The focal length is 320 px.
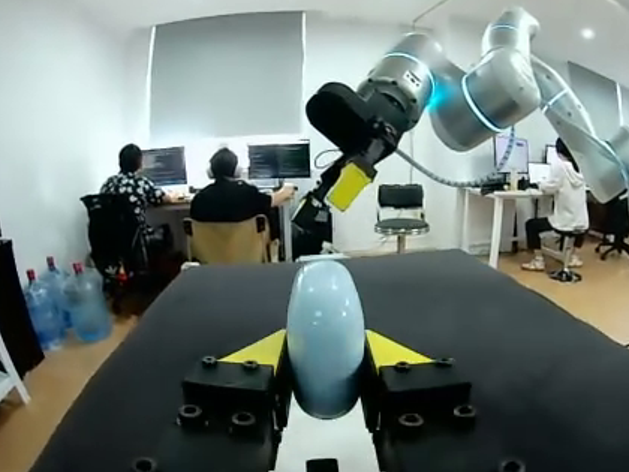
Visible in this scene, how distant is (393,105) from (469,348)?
323mm

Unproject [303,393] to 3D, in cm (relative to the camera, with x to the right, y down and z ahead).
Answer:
(-0.4, 5.2, 9.5)

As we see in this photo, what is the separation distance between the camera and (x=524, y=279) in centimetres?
206.7

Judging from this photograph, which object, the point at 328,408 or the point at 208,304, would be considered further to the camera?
the point at 208,304

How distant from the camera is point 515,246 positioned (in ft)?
9.269

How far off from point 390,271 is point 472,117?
359 mm

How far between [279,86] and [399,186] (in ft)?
4.751

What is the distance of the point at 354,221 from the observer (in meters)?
2.877

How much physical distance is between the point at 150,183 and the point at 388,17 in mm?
2690

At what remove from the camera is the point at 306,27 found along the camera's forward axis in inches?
98.87

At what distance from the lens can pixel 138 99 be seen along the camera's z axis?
8.326 feet

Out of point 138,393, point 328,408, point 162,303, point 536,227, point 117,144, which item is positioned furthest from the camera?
point 117,144

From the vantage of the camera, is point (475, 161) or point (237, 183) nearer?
point (237, 183)

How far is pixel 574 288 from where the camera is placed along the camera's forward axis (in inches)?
68.26

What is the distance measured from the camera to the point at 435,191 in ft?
9.105

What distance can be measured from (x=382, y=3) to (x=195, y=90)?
76.34 inches

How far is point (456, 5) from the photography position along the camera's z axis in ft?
6.982

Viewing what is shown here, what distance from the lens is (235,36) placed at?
2.480 m

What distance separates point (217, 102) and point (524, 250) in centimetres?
337.1

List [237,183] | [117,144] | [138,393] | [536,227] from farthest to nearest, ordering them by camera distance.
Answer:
[117,144], [536,227], [237,183], [138,393]

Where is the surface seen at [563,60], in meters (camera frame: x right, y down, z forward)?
(3.178, -2.173, 2.596)

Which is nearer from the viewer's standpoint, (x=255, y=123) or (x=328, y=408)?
(x=328, y=408)

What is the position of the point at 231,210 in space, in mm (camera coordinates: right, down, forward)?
(-441, -131, 1630)
